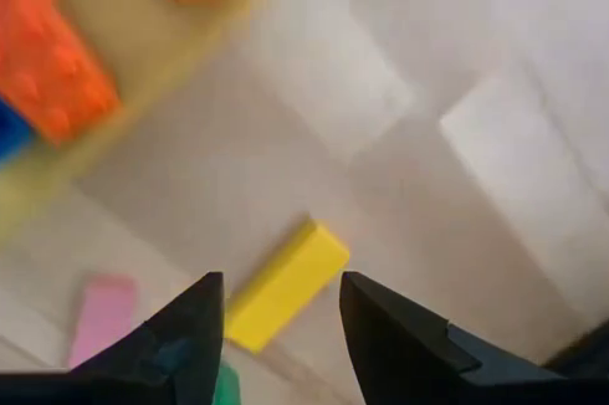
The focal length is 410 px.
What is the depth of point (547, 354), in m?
0.26
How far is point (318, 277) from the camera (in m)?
0.20
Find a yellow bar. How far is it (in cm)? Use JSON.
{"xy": [308, 261], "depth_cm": 20.1}
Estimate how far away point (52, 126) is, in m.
0.16
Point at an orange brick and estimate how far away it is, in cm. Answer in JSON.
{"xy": [10, 37], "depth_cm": 13.7}
